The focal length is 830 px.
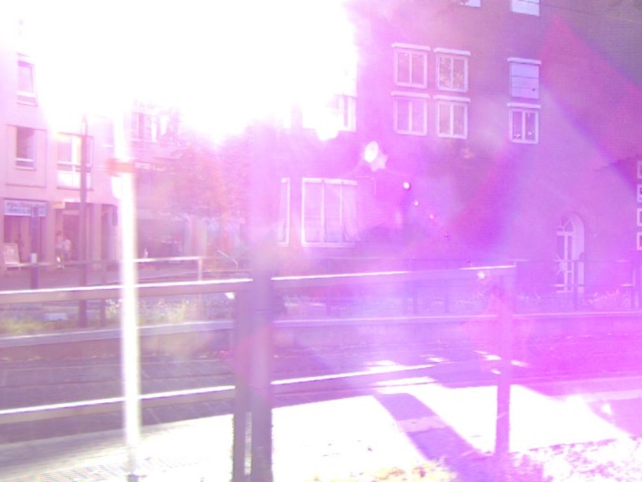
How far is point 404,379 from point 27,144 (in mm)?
33253

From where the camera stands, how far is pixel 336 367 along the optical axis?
9942 mm

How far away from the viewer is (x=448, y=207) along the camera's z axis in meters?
31.9

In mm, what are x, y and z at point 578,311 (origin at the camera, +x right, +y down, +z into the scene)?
(4679, 1245, 14499)

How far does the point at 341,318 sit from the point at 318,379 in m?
4.06

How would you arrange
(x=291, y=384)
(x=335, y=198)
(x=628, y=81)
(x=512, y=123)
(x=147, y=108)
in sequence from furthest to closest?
(x=147, y=108)
(x=512, y=123)
(x=628, y=81)
(x=335, y=198)
(x=291, y=384)

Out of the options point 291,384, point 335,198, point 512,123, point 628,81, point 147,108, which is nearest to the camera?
point 291,384

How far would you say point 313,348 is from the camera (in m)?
12.1

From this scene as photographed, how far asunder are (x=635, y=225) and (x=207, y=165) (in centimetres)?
2526

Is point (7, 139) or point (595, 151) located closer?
point (595, 151)

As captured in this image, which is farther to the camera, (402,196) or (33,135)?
(33,135)

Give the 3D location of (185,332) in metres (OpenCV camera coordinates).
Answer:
(-1.90, 1.27, 12.46)

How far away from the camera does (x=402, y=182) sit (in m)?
31.5

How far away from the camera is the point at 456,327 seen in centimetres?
1379

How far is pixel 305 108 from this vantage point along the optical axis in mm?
34140

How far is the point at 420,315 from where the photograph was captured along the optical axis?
13.6m

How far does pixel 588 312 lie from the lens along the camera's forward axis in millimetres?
14597

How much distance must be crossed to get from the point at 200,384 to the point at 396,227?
23.0 m

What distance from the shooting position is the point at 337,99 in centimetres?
3080

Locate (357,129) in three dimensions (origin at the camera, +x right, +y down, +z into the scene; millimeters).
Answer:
(1446, -3998, 31091)

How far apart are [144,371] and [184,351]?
1892mm

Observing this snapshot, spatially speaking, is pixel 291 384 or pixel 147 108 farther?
pixel 147 108

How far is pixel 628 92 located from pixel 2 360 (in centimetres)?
2876
